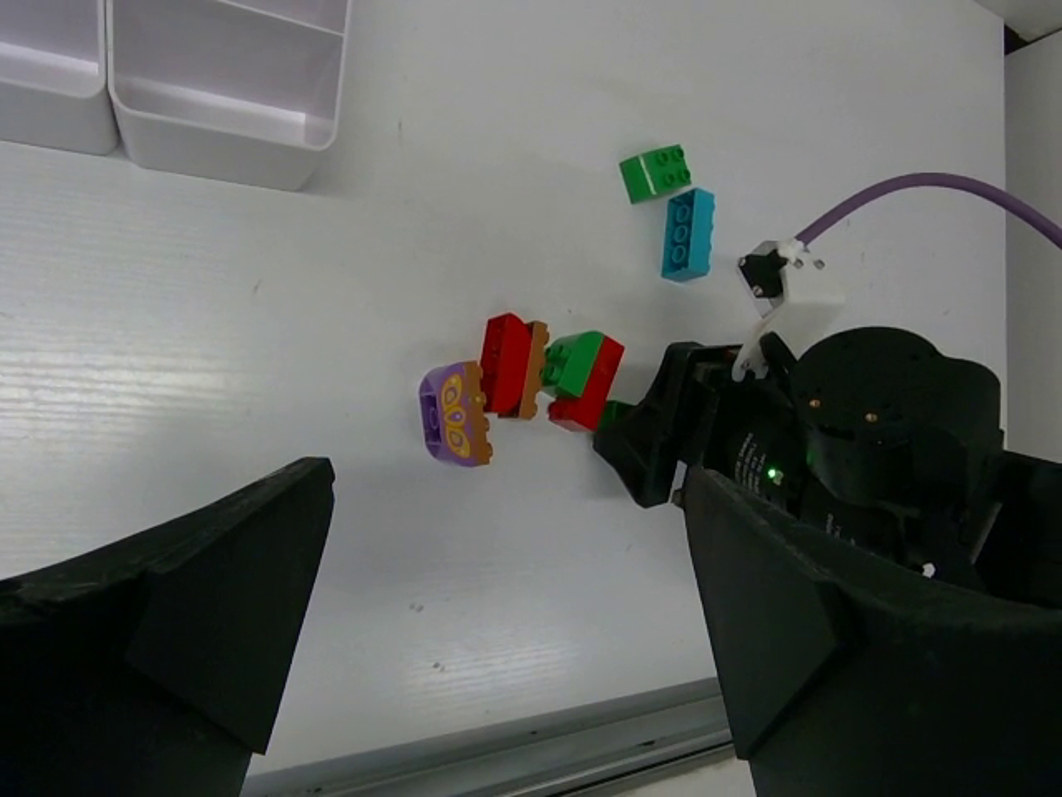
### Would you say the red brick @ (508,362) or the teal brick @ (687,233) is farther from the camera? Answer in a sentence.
The teal brick, it's more distant.

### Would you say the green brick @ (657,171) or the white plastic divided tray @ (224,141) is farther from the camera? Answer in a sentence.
The green brick, it's more distant.

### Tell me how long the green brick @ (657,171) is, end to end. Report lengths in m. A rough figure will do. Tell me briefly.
0.05 metres.

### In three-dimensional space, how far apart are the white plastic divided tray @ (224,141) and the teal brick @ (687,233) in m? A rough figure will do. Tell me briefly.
About 0.32 metres apart.

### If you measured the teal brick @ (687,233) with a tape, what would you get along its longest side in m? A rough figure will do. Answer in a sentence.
I'd say 0.07 metres.

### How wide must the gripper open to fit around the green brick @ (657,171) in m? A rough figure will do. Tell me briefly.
Around 0.03 metres, I'd say.

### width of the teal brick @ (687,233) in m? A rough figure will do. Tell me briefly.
The teal brick @ (687,233): about 0.03 metres.

